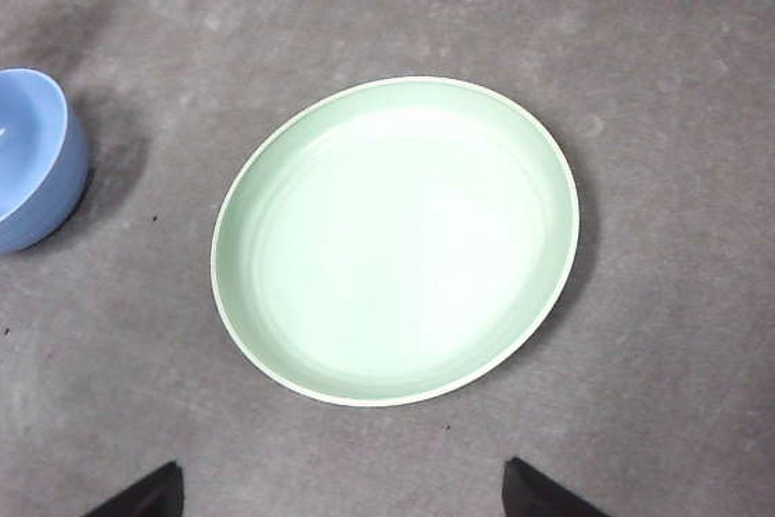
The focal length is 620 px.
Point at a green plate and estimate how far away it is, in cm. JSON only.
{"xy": [394, 243], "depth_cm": 35.4}
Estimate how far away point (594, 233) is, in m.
0.328
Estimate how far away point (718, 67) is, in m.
0.343
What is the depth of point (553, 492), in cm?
10.5
